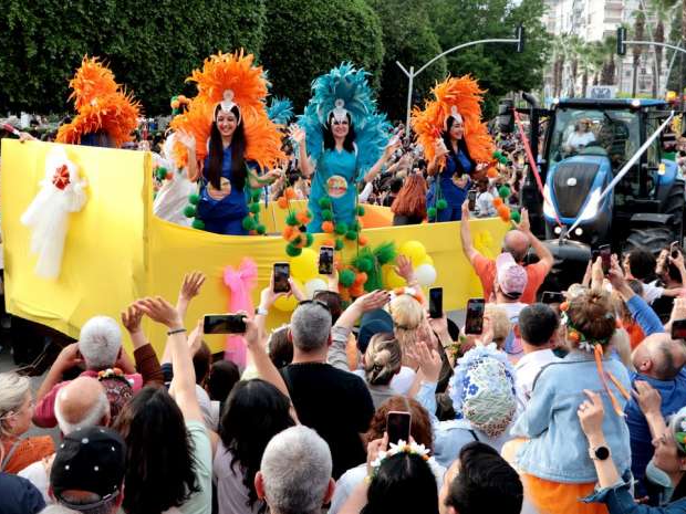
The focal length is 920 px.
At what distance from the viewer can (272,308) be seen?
7420 mm

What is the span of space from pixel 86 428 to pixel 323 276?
4.85m

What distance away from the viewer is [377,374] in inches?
168

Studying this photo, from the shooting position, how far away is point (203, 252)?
6.92 m

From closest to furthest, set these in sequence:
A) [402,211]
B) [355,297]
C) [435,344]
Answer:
1. [435,344]
2. [355,297]
3. [402,211]

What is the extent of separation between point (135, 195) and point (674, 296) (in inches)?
155

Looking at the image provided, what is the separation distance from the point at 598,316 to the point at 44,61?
19662 mm

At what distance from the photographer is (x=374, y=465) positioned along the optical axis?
2.81m

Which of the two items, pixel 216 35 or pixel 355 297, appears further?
pixel 216 35

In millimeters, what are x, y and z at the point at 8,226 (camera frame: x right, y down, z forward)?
(-2899, -268, 7927)

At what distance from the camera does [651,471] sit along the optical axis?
11.3 ft

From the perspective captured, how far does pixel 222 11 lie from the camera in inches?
1000

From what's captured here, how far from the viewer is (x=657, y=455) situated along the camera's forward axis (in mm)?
3344

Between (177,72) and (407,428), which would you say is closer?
(407,428)

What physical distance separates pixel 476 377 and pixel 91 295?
13.4 feet

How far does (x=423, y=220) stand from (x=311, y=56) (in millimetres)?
25139

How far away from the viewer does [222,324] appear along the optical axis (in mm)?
3825

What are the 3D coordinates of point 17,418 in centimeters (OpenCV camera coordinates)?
(-126, 63, 354)

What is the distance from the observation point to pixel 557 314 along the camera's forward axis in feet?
14.4

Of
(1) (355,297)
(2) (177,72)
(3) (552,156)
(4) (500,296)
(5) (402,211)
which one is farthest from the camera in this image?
(2) (177,72)

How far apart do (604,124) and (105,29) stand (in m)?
13.9

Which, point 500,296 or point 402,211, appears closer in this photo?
point 500,296

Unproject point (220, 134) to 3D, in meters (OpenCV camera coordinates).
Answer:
(-1.04, -1.04, 7.79)
